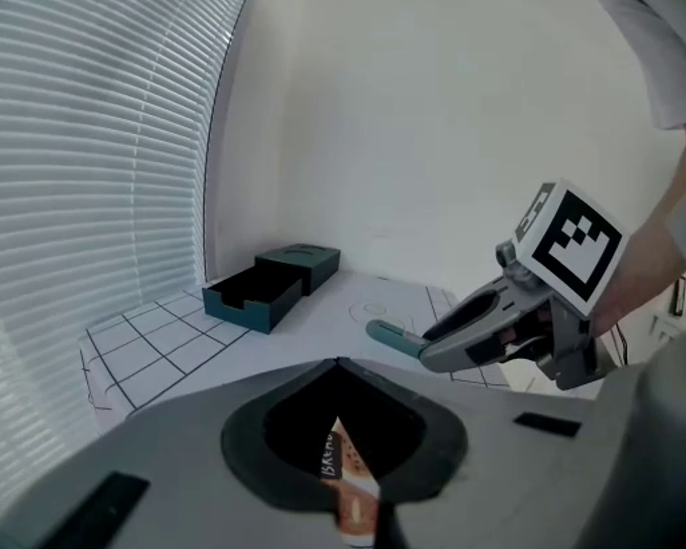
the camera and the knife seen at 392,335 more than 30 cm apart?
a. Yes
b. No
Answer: b.
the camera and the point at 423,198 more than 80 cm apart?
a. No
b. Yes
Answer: a.
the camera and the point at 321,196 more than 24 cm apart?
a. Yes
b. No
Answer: a.
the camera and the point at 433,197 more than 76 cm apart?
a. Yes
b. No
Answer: b.
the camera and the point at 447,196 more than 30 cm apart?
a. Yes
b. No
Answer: a.
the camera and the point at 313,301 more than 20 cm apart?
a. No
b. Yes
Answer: b.
